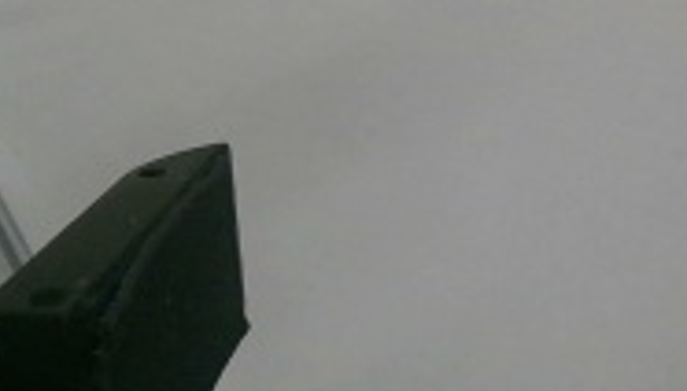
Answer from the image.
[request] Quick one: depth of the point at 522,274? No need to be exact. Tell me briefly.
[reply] 0.23 meters or so.
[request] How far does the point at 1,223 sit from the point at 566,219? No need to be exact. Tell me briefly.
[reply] Looks like 0.15 meters.
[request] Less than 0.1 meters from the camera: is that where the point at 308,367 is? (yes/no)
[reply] no
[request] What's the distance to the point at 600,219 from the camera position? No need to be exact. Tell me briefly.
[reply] 0.24 meters.
